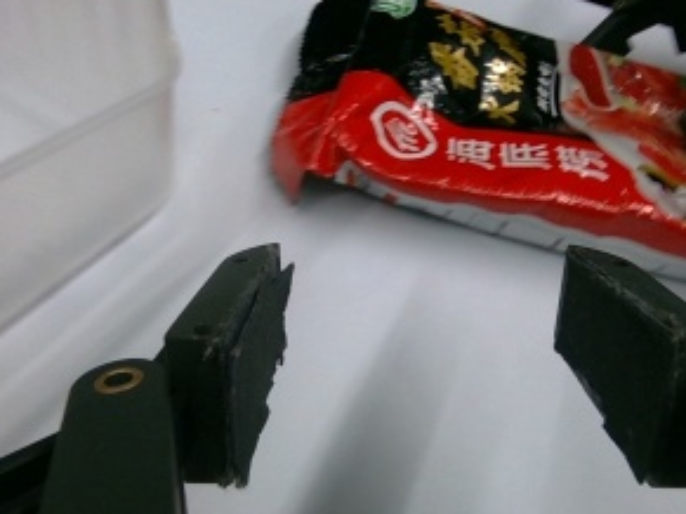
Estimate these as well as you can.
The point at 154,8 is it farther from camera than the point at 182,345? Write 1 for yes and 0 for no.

1

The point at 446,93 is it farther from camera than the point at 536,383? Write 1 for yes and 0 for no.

1

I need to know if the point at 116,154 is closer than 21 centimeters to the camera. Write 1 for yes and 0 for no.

1

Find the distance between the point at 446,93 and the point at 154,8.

11.3 centimeters

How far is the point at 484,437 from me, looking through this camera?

14.6 centimeters

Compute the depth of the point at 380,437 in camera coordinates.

14.3 centimeters

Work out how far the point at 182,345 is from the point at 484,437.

10.7 centimeters

